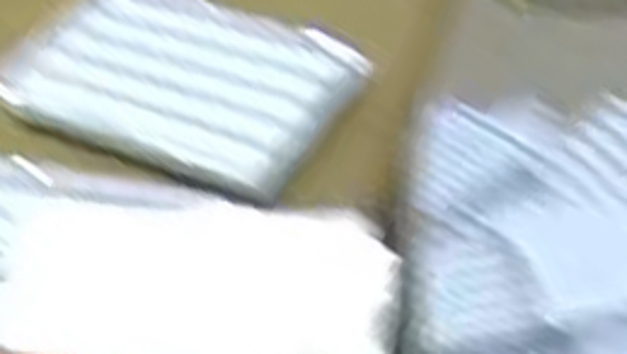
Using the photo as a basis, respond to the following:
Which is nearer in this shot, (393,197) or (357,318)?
(357,318)

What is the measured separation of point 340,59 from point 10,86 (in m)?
0.14

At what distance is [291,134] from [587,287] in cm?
45.4

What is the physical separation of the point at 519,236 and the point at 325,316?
0.55 metres

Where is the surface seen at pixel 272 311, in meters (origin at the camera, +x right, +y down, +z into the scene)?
(-0.015, 0.048, 0.537)

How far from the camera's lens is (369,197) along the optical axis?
65.7 cm

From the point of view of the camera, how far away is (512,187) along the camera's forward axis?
1109 mm

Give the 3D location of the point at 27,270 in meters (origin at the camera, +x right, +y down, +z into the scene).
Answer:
(-0.107, 0.035, 0.558)

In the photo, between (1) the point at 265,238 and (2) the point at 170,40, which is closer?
(1) the point at 265,238

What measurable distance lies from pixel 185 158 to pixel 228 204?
0.141 ft

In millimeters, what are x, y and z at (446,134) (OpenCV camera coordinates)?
(98, -31, 1134)

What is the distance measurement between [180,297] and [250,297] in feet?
0.08

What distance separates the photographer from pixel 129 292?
21.59 inches

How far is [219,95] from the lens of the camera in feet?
2.06

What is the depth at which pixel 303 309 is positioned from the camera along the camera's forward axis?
0.54m

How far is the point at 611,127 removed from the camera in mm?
1127

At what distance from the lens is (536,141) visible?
1.13m

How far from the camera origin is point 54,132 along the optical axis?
2.063 feet

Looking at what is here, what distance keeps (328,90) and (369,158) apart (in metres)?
0.04

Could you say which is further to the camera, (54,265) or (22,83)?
(22,83)

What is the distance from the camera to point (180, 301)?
54.4 cm
